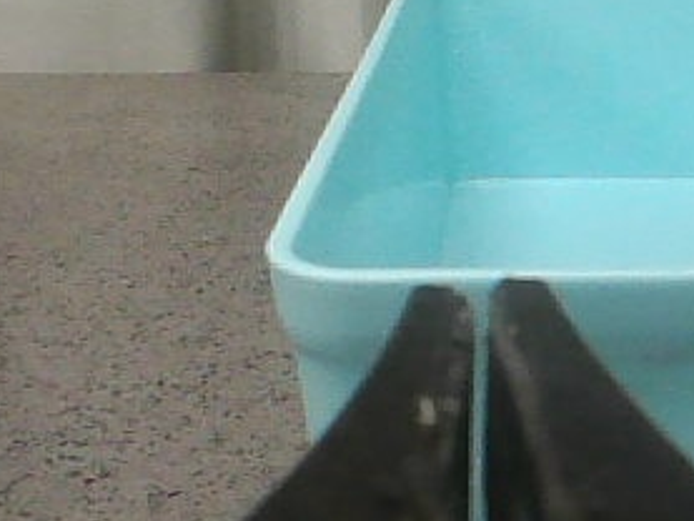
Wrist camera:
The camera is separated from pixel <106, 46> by 670 millimeters.
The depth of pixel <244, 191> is 500 millimeters.
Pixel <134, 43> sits 667 millimeters from the camera.
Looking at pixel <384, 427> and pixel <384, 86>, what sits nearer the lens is pixel <384, 427>.
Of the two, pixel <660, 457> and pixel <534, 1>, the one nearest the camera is pixel <660, 457>.
